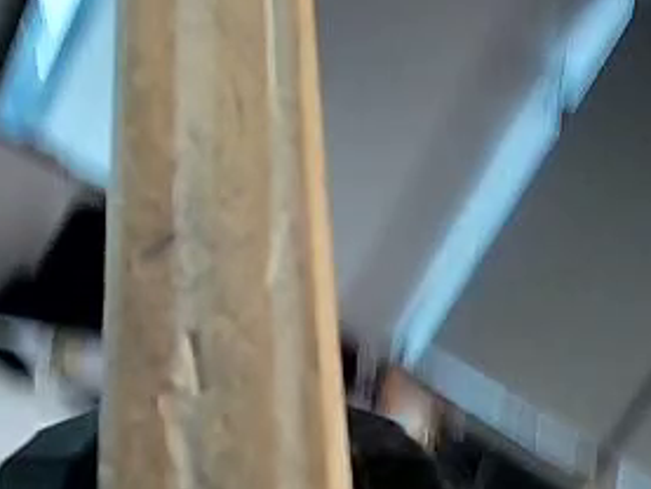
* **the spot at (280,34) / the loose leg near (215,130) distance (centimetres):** 1.5
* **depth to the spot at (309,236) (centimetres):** 7.5
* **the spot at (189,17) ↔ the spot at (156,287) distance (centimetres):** 3.3
